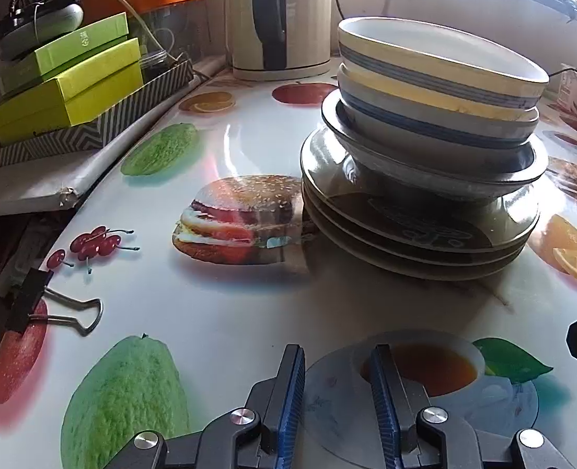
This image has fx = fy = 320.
I need to know which is nearer the camera, the spot at pixel x=69, y=180 or the spot at pixel x=263, y=185.
A. the spot at pixel x=69, y=180 B. the spot at pixel x=263, y=185
Answer:
B
Does the camera see the spot at pixel x=416, y=24 at a greater distance than the spot at pixel x=303, y=98?
A. Yes B. No
Answer:
B
What distance is the spot at pixel x=99, y=167 from the camera at?
A. 30.4 centimeters B. 53.9 centimeters C. 17.2 centimeters
Answer:
A
Can you estimate how far the spot at pixel x=303, y=98 is from the spot at pixel x=69, y=180?
A. 26.8 centimeters B. 7.0 centimeters C. 13.7 centimeters
Answer:
A
Answer this for the image: the spot at pixel x=284, y=36 closer to the camera than the spot at pixel x=77, y=258?
A. Yes B. No
Answer:
B
Roughly how far is the spot at pixel x=77, y=258 from the spot at pixel x=99, y=167 in the actual scene?
A. 15.7 centimeters B. 33.8 centimeters
Answer:
A
